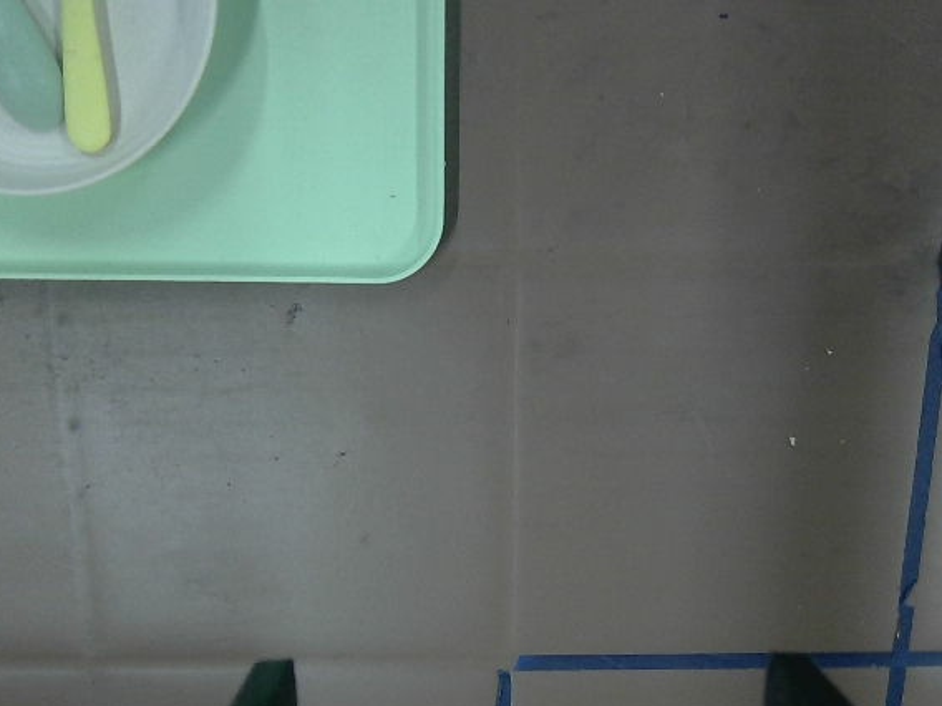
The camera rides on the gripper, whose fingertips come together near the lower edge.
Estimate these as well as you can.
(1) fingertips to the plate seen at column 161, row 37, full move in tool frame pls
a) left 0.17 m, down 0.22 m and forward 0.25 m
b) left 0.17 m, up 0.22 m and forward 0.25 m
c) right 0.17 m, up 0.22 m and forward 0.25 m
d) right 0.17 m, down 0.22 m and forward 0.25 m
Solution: b
